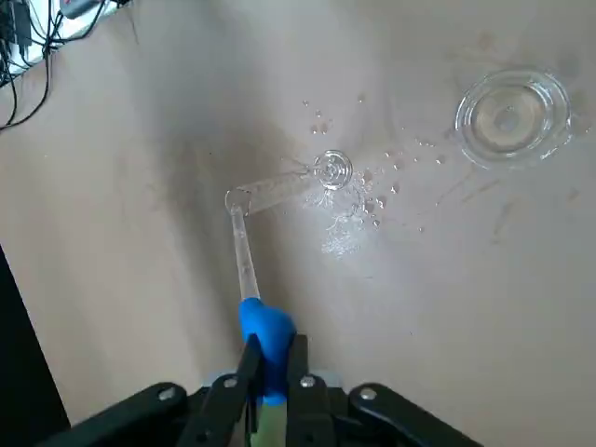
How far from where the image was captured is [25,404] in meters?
1.200

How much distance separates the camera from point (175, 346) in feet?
2.828

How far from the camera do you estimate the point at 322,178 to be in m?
0.563

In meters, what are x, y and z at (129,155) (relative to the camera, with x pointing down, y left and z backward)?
(-0.146, 0.358, -0.758)

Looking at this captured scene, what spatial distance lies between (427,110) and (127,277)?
0.771 m

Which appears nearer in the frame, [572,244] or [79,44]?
[572,244]

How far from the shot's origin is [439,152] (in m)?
0.474

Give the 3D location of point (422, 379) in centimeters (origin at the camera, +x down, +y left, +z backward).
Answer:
(24.8, -19.7, -57.4)

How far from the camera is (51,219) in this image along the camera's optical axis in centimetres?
97.4

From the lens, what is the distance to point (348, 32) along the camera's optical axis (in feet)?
1.596

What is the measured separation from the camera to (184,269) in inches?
30.37

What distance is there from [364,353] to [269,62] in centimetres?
49.8

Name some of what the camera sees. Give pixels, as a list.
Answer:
- pipette (244, 251)

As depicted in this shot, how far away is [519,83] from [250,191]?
0.335 m

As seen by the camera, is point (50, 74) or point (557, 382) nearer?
point (557, 382)

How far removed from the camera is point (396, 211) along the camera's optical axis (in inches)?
20.54

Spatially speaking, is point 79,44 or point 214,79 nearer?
point 214,79

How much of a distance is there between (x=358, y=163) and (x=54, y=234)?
2.940 ft
